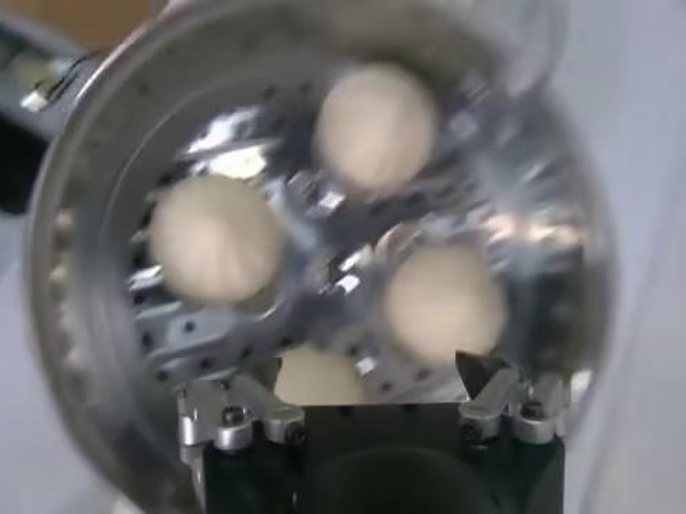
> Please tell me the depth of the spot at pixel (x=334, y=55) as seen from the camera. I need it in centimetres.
It's about 29.4 centimetres away.
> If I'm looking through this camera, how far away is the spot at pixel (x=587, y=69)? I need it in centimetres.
About 53.2 centimetres.
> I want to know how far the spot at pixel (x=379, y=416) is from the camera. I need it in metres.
The camera is 0.154 metres from the spot at pixel (x=379, y=416).
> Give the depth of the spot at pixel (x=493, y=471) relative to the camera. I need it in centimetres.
The camera is 13.0 centimetres from the spot at pixel (x=493, y=471).
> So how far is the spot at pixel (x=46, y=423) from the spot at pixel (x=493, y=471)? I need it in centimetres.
They're about 39.0 centimetres apart.
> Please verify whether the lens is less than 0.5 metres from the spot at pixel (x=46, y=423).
yes
